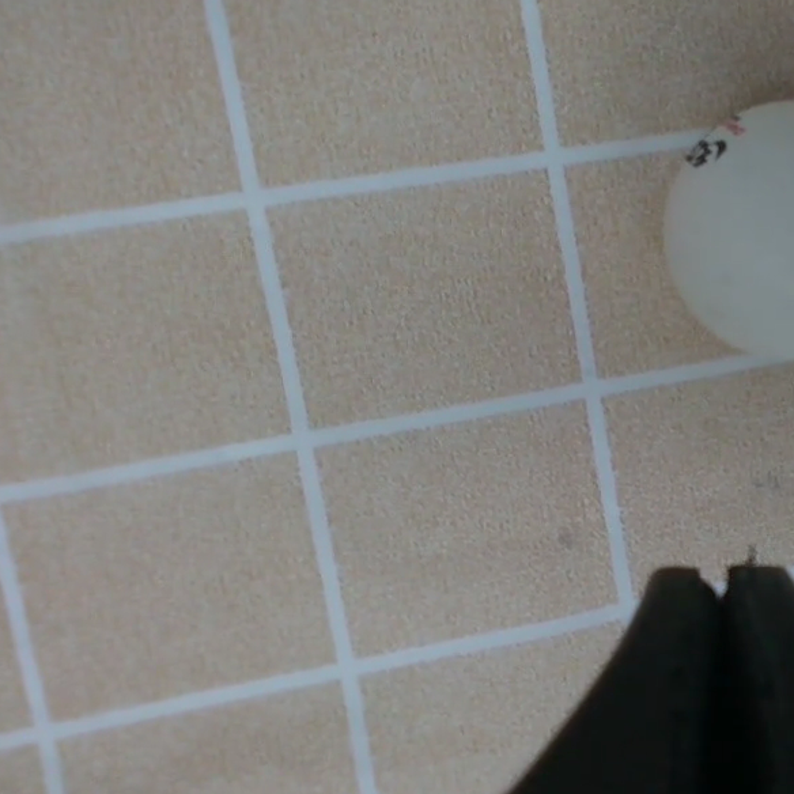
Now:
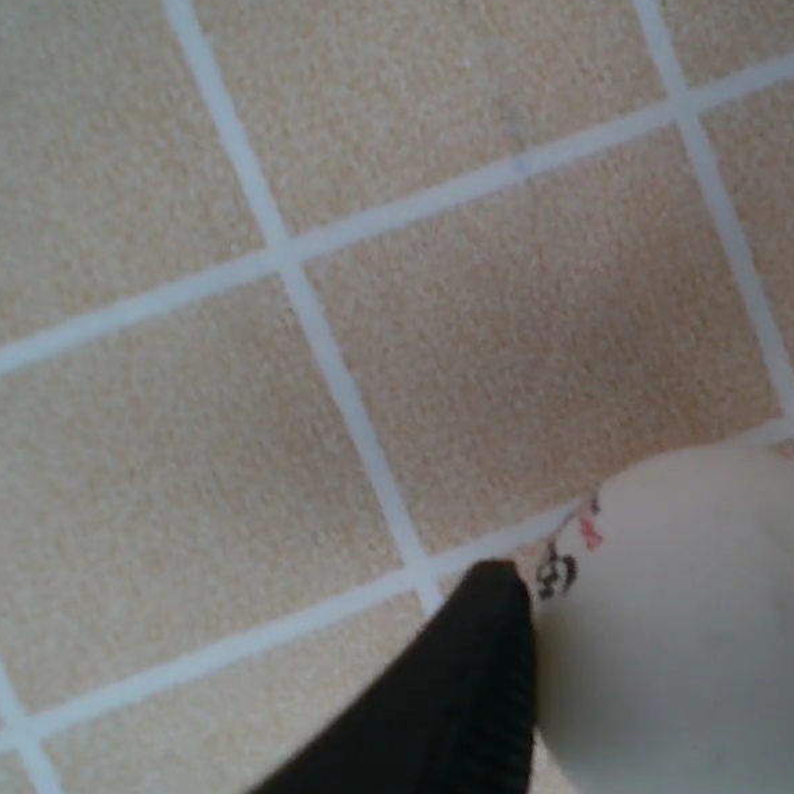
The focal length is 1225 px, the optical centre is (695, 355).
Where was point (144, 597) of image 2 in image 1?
[362, 124]
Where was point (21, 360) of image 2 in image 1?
out of view
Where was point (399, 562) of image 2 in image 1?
[540, 146]
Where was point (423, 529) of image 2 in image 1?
[562, 127]
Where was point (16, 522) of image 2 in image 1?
[286, 48]
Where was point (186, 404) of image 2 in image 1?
out of view
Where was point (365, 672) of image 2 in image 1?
[500, 217]
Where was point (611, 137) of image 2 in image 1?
out of view
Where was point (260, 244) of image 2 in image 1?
out of view
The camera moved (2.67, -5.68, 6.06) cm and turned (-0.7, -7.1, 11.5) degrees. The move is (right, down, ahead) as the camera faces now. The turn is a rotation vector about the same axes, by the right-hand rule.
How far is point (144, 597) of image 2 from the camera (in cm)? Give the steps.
Match in image 1: (362, 124)
Lens distortion: small
Corrected for the turn = (362, 124) rotated by (0.7, 7.1, -11.5) degrees = (480, 169)
Parallax in y = 169 − 597 = -428 px
Pixels from centre = 169 − 355 = -186 px
Depth = (focal length × move down − pixels from centre × move ahead) ÷ parallax = (1225 × (-5.68) − (-186) × 6.06) ÷ (-428) = (-6958 − (-1127.16)) ÷ (-428) = -5830.84 ÷ (-428) = 13.6 cm
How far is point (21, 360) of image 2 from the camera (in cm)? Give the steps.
Match in image 1: out of view, so can't triangulate
Depth by eye ≈ 13.4 cm
